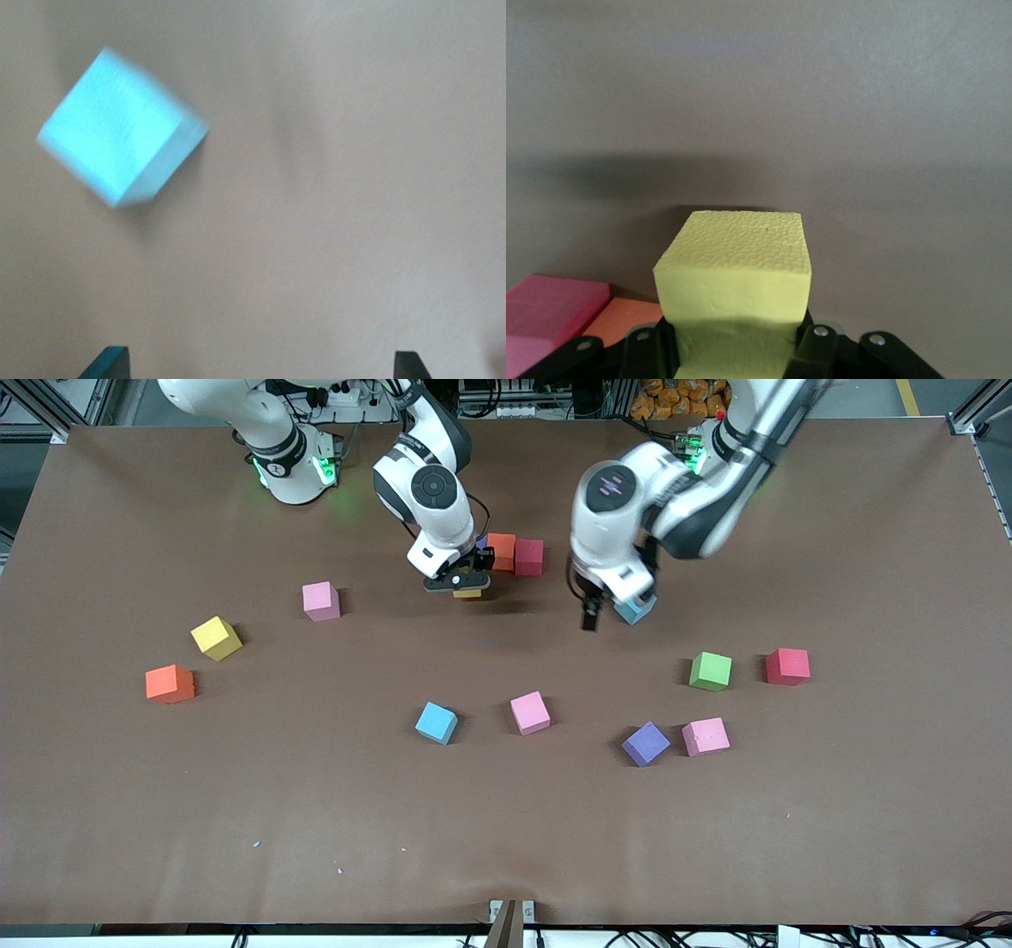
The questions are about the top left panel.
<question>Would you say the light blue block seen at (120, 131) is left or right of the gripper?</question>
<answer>Left, that's it.</answer>
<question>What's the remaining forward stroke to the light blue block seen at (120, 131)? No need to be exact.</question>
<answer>Roughly 89 millimeters.</answer>
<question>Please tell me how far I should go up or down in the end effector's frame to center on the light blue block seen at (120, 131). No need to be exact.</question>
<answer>Just 95 millimeters up.</answer>
